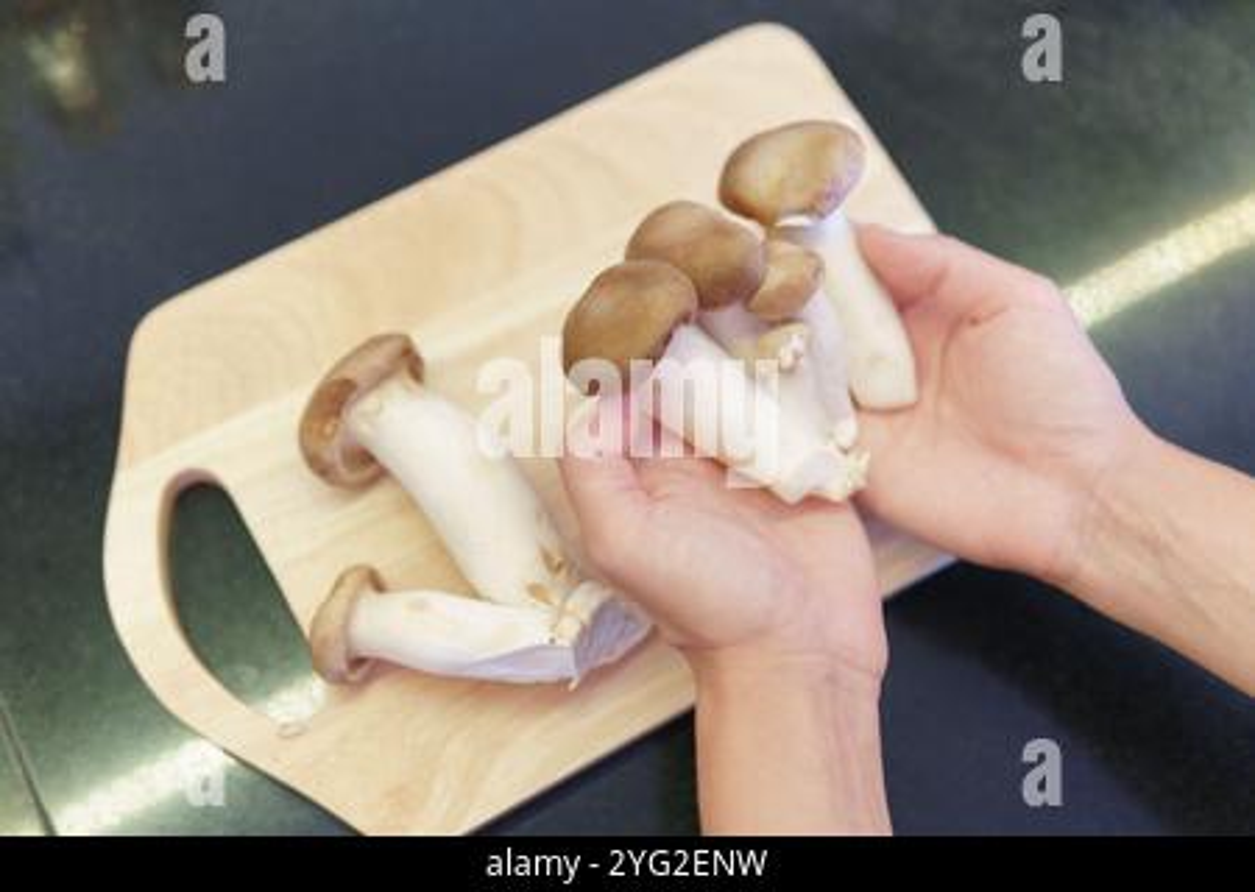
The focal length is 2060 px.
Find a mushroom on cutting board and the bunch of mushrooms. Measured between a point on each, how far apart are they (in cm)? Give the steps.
Mushroom on cutting board: at (450, 491), depth ≈ 56.2 cm
Bunch of mushrooms: at (757, 319), depth ≈ 54.4 cm
Difference across the image ≈ 9.5 cm
Depth difference = 56.2 - 54.4 = 1.8 cm
Distance = sqrt(difference across the image^2 + depth difference^2) = sqrt(9.5^2 + 1.8^2) = 9.7 cm
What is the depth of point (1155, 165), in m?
0.654
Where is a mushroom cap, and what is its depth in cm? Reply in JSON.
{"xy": [341, 400], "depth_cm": 56.2}
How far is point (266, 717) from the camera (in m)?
0.572
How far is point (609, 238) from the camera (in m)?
0.614
